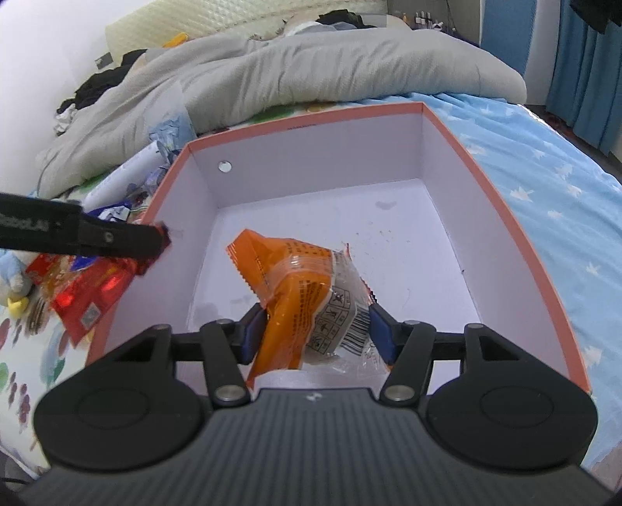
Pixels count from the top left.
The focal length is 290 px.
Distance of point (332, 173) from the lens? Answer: 0.377 m
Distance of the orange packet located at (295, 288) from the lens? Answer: 0.120 m
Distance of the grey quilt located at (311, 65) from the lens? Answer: 0.546 m
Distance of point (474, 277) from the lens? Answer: 0.244 m
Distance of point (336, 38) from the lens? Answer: 0.628 m
